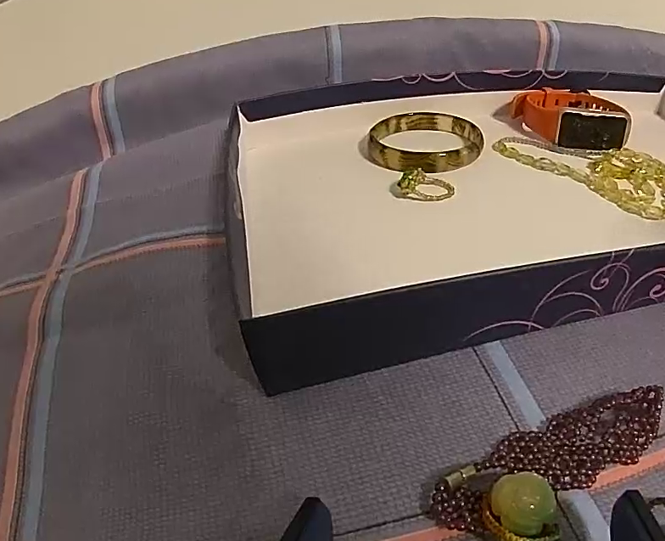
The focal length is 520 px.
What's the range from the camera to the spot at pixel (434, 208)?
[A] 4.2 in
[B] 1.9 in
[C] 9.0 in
C
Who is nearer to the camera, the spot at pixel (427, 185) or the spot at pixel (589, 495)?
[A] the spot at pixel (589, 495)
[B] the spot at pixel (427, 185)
A
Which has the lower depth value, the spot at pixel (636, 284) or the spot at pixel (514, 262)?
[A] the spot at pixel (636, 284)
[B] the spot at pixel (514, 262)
A
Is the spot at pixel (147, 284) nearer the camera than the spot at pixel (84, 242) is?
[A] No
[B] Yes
B
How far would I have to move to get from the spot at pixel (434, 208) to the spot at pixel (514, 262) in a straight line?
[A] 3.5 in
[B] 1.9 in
B
